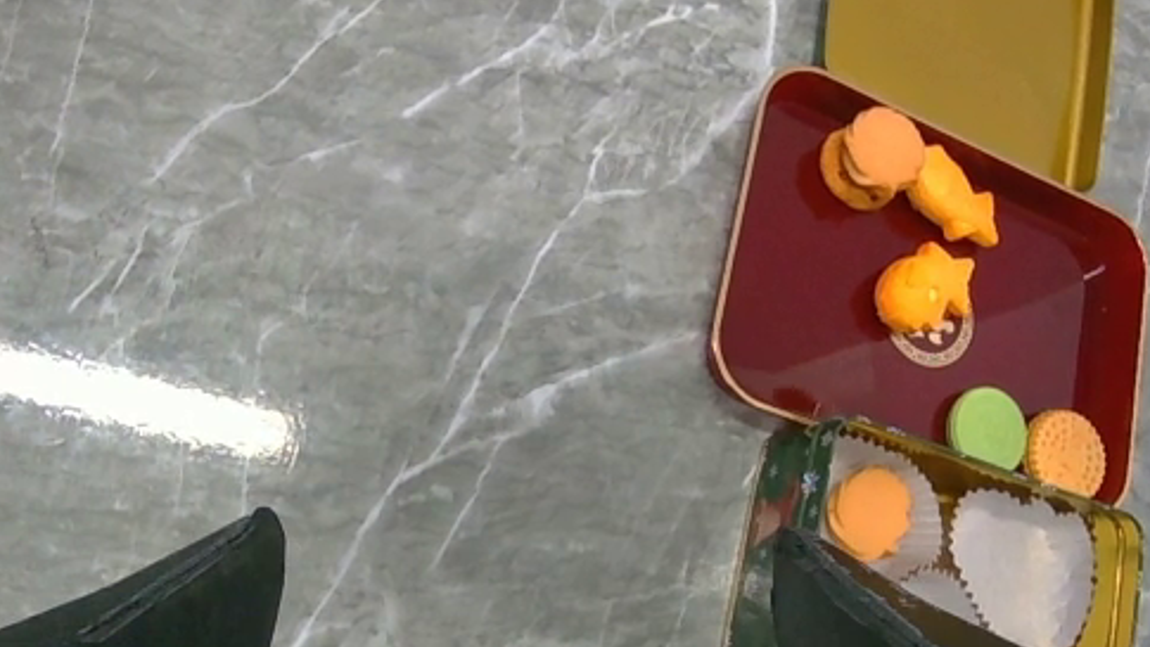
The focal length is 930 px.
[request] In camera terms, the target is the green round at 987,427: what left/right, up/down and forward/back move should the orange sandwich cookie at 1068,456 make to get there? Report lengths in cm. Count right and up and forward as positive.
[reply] [-4.6, 1.4, -1.1]
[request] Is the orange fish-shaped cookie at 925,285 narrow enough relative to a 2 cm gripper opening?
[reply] no
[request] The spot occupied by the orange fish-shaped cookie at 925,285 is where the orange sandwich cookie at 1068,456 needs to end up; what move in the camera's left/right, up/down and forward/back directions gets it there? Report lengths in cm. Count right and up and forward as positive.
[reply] [-8.0, 8.1, -2.3]
